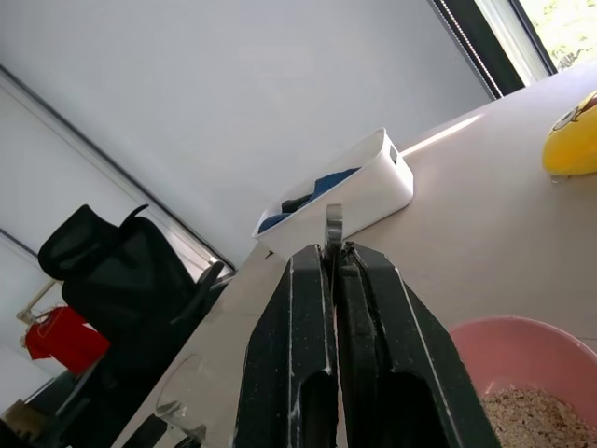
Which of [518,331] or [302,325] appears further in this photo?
[518,331]

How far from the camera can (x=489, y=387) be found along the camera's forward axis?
0.21 meters

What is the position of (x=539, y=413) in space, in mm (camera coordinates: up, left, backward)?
(-98, -128, -189)

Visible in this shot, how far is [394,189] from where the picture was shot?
45.7 centimetres

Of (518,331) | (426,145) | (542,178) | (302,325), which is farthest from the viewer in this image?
(426,145)

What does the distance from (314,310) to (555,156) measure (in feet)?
1.05

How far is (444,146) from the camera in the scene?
1.753 ft

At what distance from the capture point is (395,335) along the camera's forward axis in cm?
6.0

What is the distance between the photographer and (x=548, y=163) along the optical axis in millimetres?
305

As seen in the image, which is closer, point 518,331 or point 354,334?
point 354,334

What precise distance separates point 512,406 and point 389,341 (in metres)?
0.19

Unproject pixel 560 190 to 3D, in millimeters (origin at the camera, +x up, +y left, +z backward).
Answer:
(29, -229, -313)

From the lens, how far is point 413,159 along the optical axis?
584 millimetres

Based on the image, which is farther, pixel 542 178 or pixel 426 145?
pixel 426 145

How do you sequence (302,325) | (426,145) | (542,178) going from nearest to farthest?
(302,325) < (542,178) < (426,145)

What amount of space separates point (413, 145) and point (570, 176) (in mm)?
331

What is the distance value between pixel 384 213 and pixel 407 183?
1.94 inches

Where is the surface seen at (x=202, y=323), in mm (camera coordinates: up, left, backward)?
(-204, 186, -756)

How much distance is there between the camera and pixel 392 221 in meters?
0.49

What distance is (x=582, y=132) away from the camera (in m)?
0.28

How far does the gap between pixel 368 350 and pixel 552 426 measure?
0.612 feet

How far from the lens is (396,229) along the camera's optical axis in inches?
18.37

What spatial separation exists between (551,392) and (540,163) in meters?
0.24
